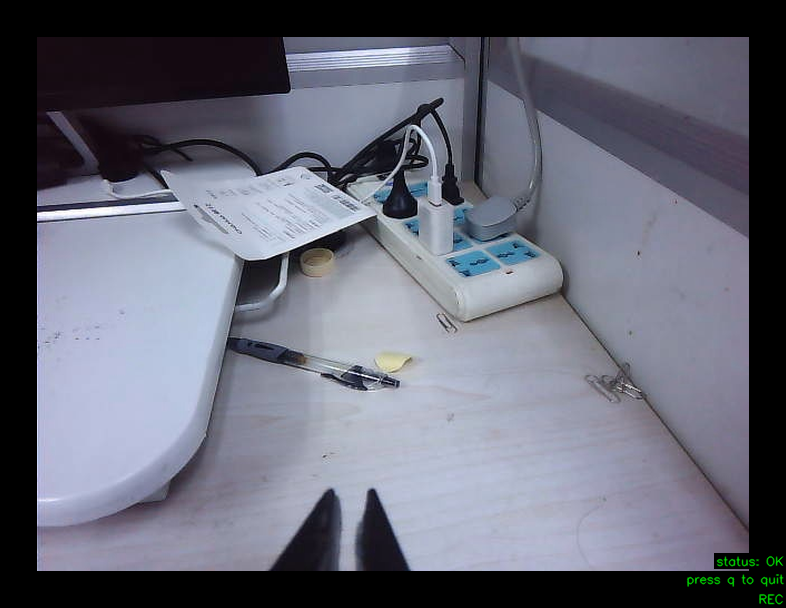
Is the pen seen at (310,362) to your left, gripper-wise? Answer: Yes.
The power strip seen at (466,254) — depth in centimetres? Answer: 41.7 centimetres.
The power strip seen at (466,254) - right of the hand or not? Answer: Yes.
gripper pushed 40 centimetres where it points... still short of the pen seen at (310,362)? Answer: No.
